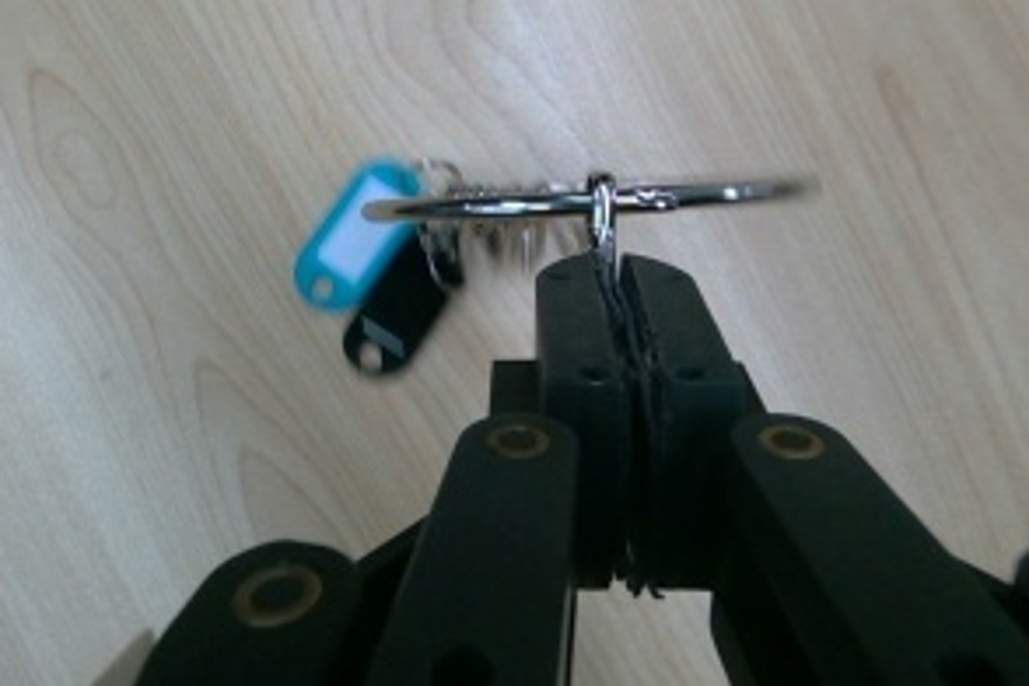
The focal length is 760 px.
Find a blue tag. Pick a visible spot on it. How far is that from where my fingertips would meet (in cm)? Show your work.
Where the fingertips would meet: at (600, 327), depth ≈ 11.2 cm
Blue tag: at (344, 260), depth ≈ 21.6 cm
Forward = object depth − fingertip depth = 21.6 − 11.2 = 10.4 cm
Right of the fingertips ≈ -6.4 cm
Down from the fingertips ≈ -1.1 cm
Straight-line distance = √(forward² + right² + down²) = √(10.4² + (-6.4)² + (-1.1)²) = 12.3 cm
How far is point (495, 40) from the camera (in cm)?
22.7
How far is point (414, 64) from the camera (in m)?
0.225
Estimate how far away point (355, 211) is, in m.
0.216
